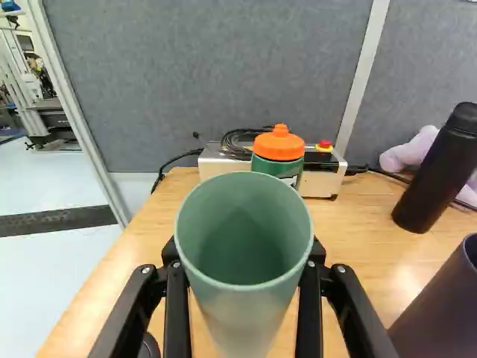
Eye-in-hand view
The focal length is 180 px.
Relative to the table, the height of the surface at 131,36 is 35.2 centimeters.
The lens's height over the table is 28.6 centimeters.
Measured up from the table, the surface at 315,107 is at 18.3 centimeters.
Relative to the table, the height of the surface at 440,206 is 7.6 centimeters.
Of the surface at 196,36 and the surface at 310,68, the surface at 310,68 is lower.
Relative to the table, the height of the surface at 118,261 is 0.0 centimeters.
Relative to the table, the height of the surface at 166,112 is 16.1 centimeters.
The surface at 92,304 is 0.0 centimeters above the table.
